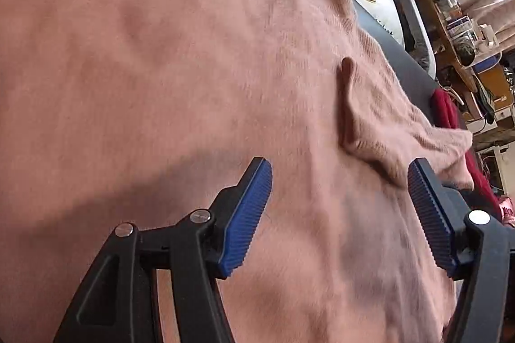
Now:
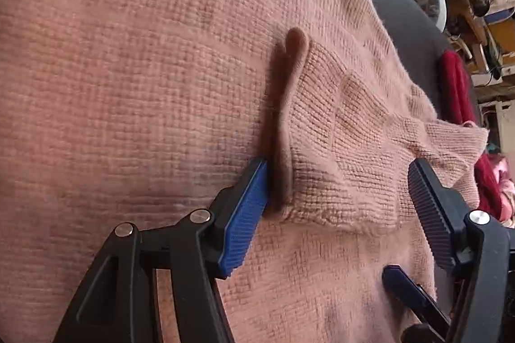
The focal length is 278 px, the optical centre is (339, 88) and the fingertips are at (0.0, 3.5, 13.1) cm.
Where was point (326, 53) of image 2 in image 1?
[363, 74]
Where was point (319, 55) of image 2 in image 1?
[360, 74]
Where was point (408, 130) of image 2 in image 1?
[410, 136]
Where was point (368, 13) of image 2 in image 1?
[379, 54]
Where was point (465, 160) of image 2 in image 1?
[457, 153]
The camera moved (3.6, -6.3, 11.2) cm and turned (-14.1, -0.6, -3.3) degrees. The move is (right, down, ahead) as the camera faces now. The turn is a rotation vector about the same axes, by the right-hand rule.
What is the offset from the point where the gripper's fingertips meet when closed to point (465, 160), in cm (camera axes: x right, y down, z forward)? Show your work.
Match in image 1: (457, 153)
Lens distortion: significant, but it mostly cancels in the depth
Corrected for the turn = (457, 153) rotated by (14.1, 0.6, 3.3) degrees = (455, 90)
Disparity in y = 90 − 160 = -70 px
Pixels from centre = 90 − 88 = 2 px
Depth = (focal length × move down − pixels from centre × move ahead) / disparity = (278 × (-6.3) − 2 × 11.2) / (-70) = (-1751.4 − 22.4) / (-70) = -1773.8 / (-70) = 25.3 cm
Right of the camera ≈ 12.7 cm
Down from the camera ≈ 7.3 cm
Offset = (right, down, depth) − fingertips = (12.7, 7.3, 25.3) − (0.0, 3.5, 13.1) = (12.7, 3.8, 12.2) cm
Between the fingers? no
